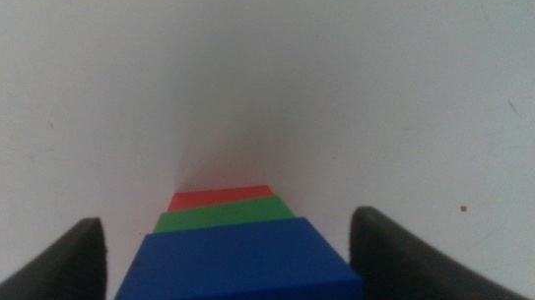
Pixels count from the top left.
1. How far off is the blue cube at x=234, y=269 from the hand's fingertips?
0.6 cm away.
